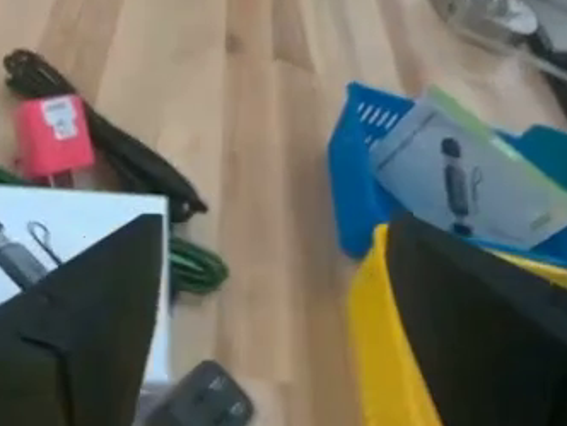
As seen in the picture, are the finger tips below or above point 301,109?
below
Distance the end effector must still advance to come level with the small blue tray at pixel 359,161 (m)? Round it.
0.22 meters
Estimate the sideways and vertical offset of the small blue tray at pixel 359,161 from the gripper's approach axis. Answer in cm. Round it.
7 centimeters to the right and 8 centimeters down
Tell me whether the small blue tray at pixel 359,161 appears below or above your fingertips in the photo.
above
